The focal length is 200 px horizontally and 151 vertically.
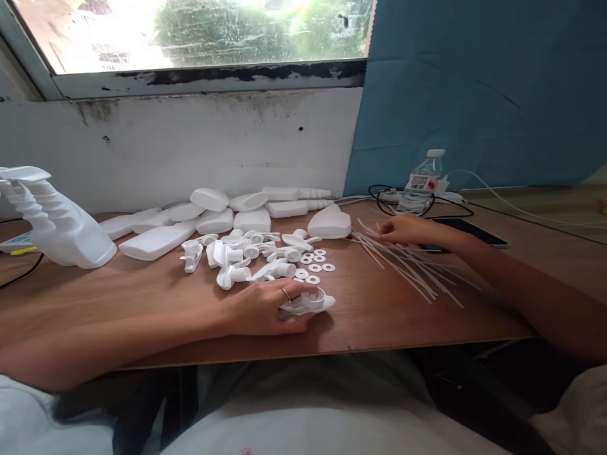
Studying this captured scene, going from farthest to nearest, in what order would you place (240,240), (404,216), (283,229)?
(283,229) > (240,240) > (404,216)

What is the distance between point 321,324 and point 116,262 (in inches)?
18.24

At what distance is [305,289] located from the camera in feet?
0.84

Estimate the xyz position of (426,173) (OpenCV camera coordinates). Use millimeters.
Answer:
(295, -175, 554)

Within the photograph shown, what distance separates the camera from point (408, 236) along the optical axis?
35.1cm

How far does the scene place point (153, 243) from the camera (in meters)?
0.39

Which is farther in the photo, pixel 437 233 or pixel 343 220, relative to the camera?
pixel 343 220

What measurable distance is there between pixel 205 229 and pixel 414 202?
21.93 inches

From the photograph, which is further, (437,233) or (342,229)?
(342,229)

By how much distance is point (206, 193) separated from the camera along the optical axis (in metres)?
0.48

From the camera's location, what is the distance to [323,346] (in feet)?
0.84

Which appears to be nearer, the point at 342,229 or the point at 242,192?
the point at 342,229

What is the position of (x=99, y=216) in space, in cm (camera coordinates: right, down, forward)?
(-69.8, -5.0, 57.9)

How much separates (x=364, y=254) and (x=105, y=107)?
811 millimetres

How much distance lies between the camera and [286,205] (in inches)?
22.45

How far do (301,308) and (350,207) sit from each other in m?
0.50

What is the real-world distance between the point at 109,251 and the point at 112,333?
310 mm

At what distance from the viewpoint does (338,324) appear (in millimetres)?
283

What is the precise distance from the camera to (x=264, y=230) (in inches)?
19.21

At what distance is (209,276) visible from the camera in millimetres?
355

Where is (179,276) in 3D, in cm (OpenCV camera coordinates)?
(-24.0, 12.5, 35.4)

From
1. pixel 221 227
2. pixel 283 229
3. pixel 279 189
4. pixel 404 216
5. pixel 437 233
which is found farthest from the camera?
pixel 279 189

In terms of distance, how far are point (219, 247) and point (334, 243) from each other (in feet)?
0.83
